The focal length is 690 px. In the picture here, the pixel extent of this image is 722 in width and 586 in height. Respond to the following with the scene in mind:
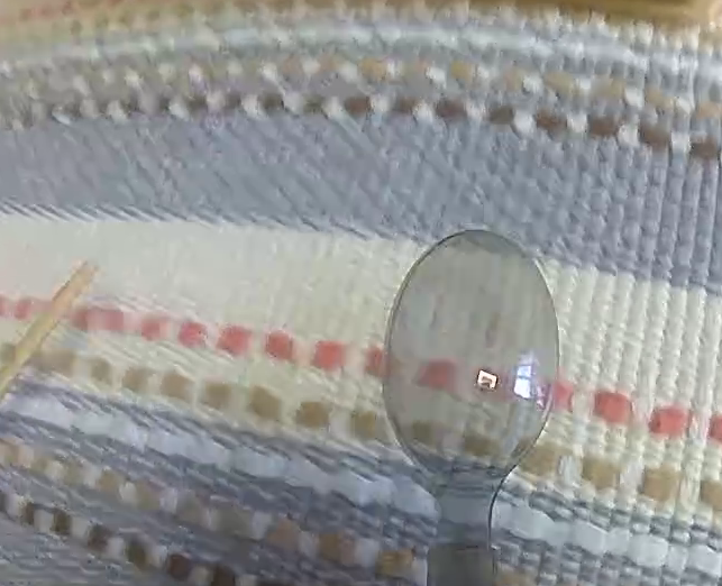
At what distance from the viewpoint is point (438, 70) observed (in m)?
0.185

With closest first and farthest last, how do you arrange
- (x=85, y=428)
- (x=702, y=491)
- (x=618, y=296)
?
(x=702, y=491), (x=618, y=296), (x=85, y=428)

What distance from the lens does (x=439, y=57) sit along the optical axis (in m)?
0.186

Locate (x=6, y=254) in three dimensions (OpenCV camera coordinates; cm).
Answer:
(-11.7, -1.8, 20.8)

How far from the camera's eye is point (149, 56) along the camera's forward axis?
22.0 cm

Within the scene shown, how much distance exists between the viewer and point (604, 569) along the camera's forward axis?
0.421ft

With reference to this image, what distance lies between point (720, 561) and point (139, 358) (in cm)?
14.9

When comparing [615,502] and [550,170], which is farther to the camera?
[550,170]

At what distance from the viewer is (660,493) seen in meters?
0.130

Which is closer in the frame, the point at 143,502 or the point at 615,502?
the point at 615,502

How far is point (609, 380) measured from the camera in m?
0.143

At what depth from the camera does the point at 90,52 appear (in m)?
0.232

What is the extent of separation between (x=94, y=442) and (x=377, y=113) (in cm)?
11.4

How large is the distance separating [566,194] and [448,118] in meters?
0.038

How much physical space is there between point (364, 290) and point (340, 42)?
82 mm

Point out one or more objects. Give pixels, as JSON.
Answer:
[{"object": "clear grey plastic spoon", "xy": [471, 371]}]

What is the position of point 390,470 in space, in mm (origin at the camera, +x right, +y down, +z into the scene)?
(6, 39, 148)

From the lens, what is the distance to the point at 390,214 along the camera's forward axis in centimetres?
17.2
